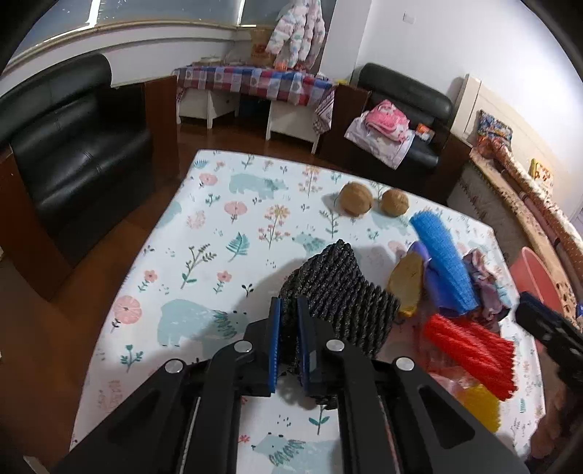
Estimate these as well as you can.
Query: How distant is the checked side table at pixel (255,84) from the floral tablecloth at pixel (219,233)?
Result: I'd say 1452 mm.
Query: How far is the checked side table at pixel (255,84) beyond the floral tablecloth at pixel (219,233) as seen from the camera?
Result: 985 mm.
Query: How far does the surface at (336,250) lie from the point of view of this shot?
Result: About 163 mm.
Query: Identify the one closer to the camera: the surface at (250,256) or the surface at (238,384).
Result: The surface at (238,384), by the look of it.
Query: Work out whether the surface at (238,101) or the surface at (400,331) is the more distant one.
Result: It's the surface at (238,101).
Query: what is distance of the surface at (457,129) to the camera
Result: It's 1278 mm away.
Query: Estimate the camera's range to the surface at (258,194).
Result: I'd estimate 238 mm.
Query: Compute the norm of the vector from the surface at (400,331) to the surface at (336,250).
Result: I'd say 89 mm.
